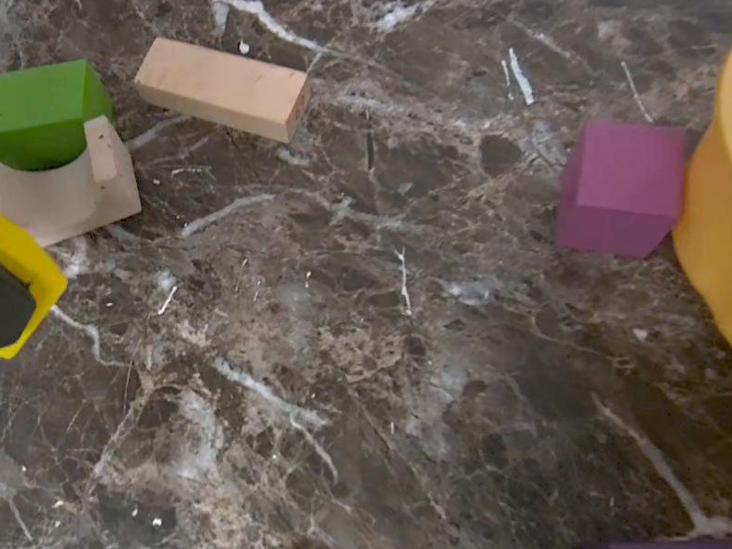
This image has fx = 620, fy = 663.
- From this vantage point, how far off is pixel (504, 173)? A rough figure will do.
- 26 cm.
